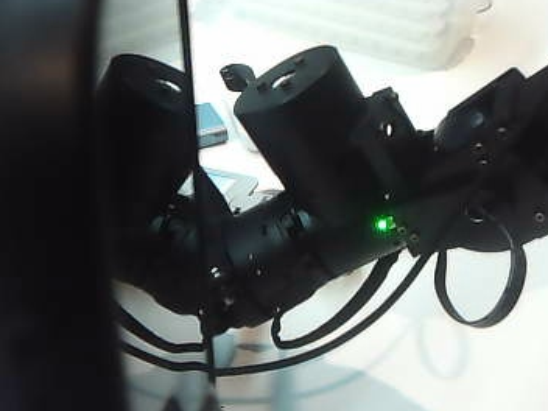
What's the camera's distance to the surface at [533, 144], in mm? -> 311 mm.
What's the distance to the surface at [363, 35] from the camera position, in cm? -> 75.3 cm.
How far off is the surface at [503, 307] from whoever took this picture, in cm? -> 36.4 cm.
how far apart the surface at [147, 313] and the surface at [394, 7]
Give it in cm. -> 44.5 cm.
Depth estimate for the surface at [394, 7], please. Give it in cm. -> 71.2 cm.
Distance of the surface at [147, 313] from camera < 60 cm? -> Yep.
